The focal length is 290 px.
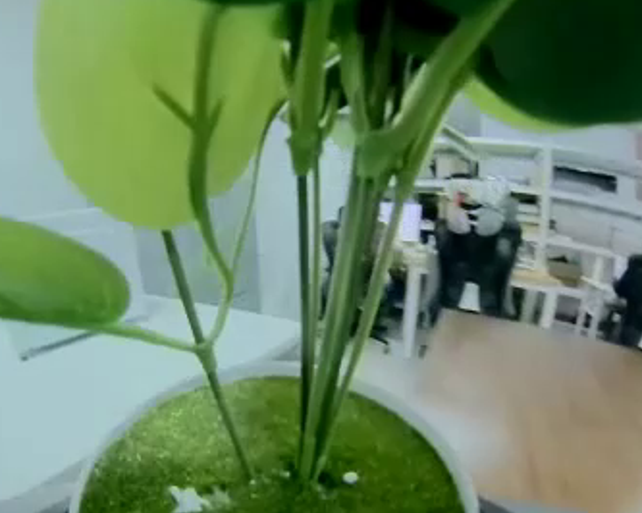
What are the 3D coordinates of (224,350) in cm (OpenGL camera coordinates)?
(-16.0, -15.0, -44.6)

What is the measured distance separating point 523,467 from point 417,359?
1.976 m

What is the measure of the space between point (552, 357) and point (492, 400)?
26.6 cm

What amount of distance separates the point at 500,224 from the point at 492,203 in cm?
11.7

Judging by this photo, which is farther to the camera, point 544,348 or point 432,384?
point 544,348

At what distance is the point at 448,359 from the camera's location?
46.9 centimetres

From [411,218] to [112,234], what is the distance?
8.376 feet

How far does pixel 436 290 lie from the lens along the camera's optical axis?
5.983ft

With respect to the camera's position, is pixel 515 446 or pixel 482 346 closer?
pixel 515 446

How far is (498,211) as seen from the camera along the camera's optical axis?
4.772 feet

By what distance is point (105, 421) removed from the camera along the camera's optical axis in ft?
0.768

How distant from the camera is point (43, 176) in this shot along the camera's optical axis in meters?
0.840

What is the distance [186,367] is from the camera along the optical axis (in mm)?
380

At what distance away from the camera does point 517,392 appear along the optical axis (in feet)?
1.190

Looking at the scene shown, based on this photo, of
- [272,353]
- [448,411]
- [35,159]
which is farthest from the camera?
[35,159]

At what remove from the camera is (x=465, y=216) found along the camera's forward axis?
1.512 m

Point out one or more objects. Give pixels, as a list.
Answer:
- wooden table (588, 390)

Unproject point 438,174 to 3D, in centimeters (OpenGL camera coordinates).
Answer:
(120.9, 88.0, -307.6)
